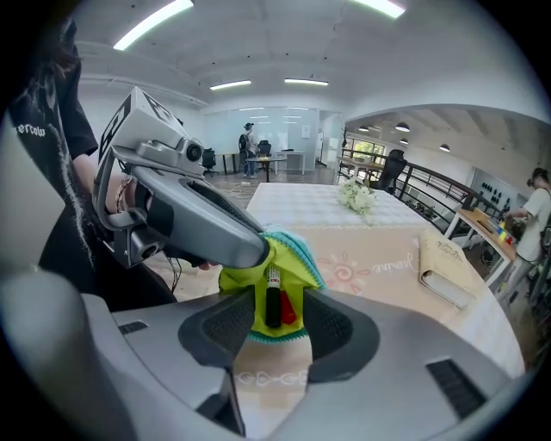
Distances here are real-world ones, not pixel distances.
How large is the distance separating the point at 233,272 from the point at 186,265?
1441mm

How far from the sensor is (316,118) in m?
3.972

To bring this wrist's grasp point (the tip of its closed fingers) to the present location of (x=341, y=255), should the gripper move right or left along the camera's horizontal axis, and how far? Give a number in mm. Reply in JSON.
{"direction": "right", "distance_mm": 150}

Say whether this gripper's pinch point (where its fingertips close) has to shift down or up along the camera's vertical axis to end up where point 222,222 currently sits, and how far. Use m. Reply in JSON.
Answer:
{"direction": "up", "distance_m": 0.054}

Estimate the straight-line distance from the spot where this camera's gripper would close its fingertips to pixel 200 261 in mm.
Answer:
77

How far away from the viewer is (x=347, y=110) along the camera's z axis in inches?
139.81

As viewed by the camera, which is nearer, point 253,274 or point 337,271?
point 253,274

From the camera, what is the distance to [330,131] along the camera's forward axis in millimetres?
4233

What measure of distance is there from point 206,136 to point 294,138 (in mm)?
3402

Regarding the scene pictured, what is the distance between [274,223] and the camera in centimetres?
37.7

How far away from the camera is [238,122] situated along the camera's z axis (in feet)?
13.053

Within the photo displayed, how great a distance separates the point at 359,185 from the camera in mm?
435

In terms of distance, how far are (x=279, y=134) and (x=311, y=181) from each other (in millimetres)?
2296

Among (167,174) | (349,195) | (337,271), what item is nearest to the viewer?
(167,174)

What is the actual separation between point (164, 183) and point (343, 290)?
0.277 metres

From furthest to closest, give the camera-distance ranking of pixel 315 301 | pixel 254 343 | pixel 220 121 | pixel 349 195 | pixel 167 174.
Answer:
1. pixel 220 121
2. pixel 349 195
3. pixel 254 343
4. pixel 167 174
5. pixel 315 301

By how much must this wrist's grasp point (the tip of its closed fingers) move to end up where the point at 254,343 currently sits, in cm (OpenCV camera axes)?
(-2.5, 10.9, 3.1)

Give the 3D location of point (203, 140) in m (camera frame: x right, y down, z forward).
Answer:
(-2.913, -3.245, 4.186)

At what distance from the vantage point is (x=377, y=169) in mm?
2207

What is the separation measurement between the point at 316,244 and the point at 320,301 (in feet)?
0.822

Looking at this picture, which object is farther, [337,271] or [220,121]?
[220,121]

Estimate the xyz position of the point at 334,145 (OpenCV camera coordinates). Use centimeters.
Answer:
(222.7, -306.2, 445.3)

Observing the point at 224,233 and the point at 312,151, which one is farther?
the point at 312,151

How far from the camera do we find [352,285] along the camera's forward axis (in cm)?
20.8

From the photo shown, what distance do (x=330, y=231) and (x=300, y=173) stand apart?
4.758 metres

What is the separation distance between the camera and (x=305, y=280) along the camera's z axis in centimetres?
9.1

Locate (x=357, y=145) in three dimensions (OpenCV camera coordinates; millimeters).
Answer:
(3001, -2923, 4022)
